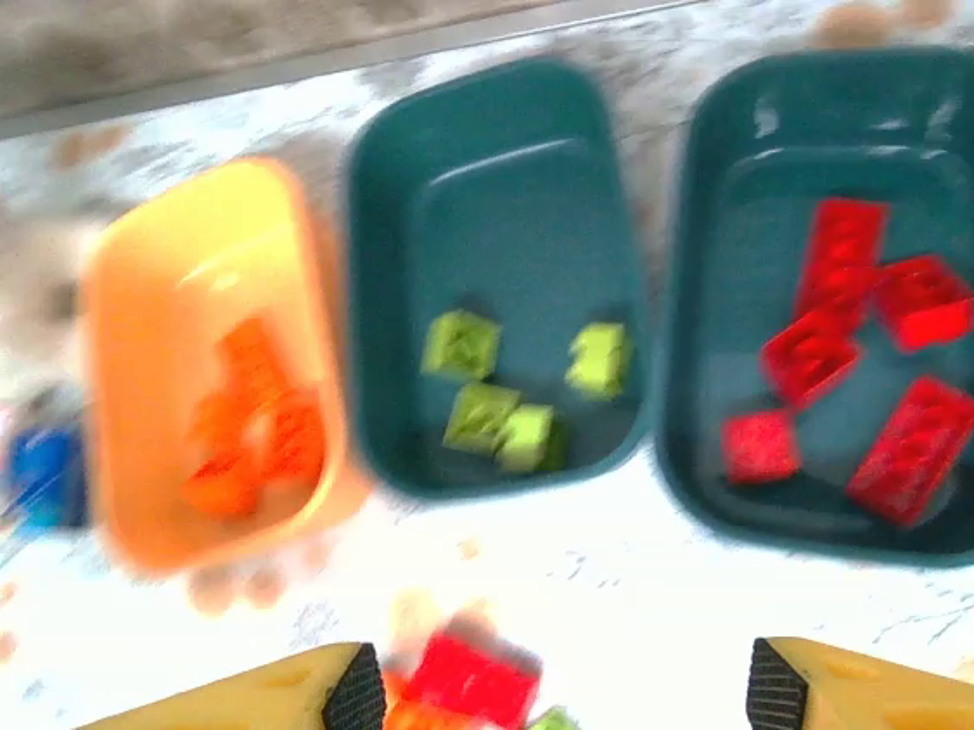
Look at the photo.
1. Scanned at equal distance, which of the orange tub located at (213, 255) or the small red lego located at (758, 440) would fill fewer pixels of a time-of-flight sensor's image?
the small red lego
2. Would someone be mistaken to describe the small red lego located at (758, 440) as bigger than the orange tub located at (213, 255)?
yes
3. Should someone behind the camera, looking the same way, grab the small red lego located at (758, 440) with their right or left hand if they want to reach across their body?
left
